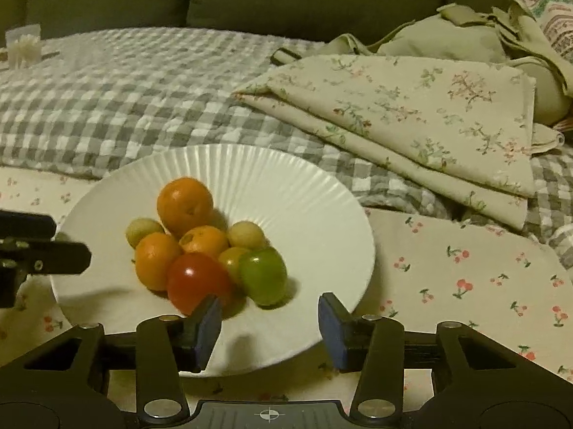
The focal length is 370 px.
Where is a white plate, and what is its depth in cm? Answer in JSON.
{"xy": [312, 219], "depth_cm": 26.3}
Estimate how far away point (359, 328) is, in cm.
9.7
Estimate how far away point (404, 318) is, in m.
0.22
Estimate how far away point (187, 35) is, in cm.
66.3
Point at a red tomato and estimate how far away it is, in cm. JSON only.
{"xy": [195, 276], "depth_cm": 19.8}
